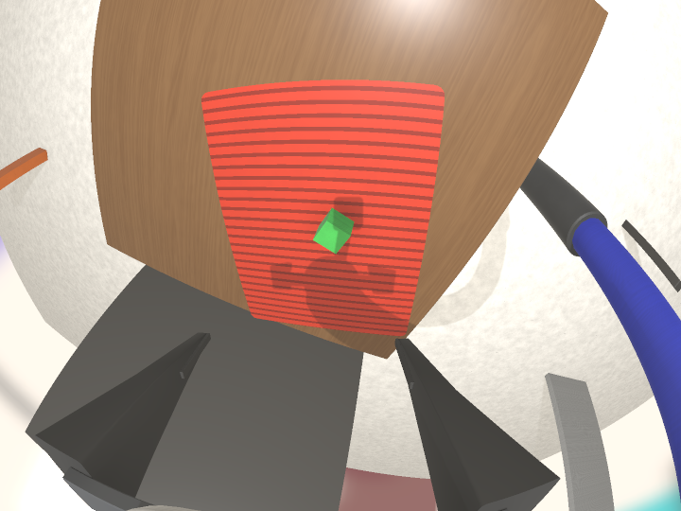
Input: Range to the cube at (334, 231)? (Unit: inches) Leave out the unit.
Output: 16.4
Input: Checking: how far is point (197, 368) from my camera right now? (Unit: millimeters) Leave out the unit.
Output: 676
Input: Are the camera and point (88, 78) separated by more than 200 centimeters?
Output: No
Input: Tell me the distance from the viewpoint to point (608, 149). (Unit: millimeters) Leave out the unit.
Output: 765
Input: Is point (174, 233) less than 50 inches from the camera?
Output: Yes
